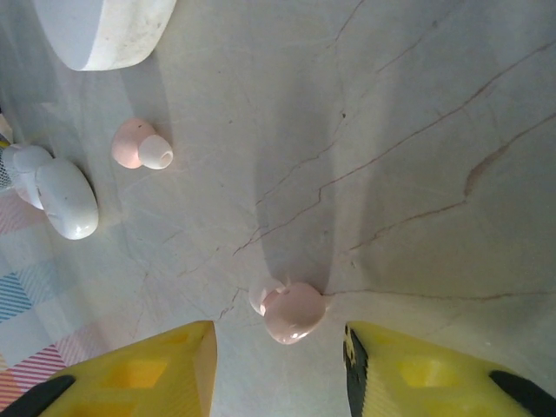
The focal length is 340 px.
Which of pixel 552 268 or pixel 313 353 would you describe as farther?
pixel 313 353

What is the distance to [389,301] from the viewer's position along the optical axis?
0.087 metres

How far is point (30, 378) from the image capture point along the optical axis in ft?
2.172

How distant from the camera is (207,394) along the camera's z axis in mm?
83

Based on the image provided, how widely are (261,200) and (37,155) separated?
188 mm

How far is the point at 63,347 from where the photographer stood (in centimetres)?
57.1

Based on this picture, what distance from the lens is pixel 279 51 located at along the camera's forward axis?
0.268 feet

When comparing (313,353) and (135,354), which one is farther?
(313,353)

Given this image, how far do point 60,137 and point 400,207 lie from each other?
209 millimetres

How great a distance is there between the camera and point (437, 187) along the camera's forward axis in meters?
0.069

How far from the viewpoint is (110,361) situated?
6.8cm

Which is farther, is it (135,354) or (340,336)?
(340,336)

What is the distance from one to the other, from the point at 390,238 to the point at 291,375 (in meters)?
0.078

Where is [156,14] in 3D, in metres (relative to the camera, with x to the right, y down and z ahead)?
(-0.032, -0.053, 0.093)

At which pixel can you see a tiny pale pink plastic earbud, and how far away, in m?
(291, 314), 0.099 m

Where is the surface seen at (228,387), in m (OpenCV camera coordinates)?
(-0.023, 0.091, 0.173)

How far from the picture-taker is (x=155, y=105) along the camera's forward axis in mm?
125

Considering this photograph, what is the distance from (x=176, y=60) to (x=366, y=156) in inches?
2.77
